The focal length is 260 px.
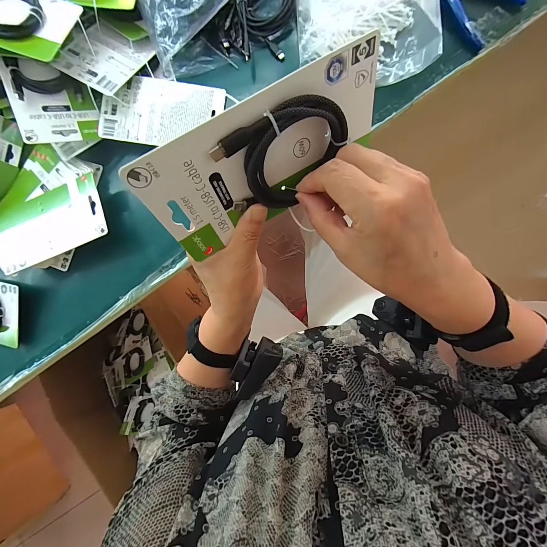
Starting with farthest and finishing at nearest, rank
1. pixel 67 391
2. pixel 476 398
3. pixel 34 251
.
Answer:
pixel 67 391
pixel 34 251
pixel 476 398

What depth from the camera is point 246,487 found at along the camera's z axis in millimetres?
196

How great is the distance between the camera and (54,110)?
1.259 ft

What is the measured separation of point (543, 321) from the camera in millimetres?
229

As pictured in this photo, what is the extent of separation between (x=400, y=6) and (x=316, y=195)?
0.366 meters

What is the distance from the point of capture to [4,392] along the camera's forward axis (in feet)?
1.363

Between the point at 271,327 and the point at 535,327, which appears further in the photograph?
the point at 271,327

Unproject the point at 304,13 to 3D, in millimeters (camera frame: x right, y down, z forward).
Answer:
(44, -371, 377)

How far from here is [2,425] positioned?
1.053 metres

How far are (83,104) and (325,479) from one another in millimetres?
556

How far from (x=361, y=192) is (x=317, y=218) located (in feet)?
0.144

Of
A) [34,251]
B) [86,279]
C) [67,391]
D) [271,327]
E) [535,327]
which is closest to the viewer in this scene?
[535,327]

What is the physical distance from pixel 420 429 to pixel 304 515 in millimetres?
110

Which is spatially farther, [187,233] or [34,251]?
[34,251]

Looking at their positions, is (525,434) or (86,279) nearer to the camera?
(525,434)

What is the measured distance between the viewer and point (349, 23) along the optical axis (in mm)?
358

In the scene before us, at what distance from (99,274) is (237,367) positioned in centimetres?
30.3

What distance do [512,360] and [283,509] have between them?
0.223 metres

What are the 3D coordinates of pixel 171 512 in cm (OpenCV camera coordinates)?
(-8.5, 20.0, 22.0)

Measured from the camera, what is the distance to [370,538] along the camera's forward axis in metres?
0.155

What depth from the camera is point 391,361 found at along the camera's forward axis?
0.314 meters

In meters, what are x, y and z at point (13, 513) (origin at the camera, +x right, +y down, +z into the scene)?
(-1.067, 0.984, 1.080)

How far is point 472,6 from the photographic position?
1.161ft
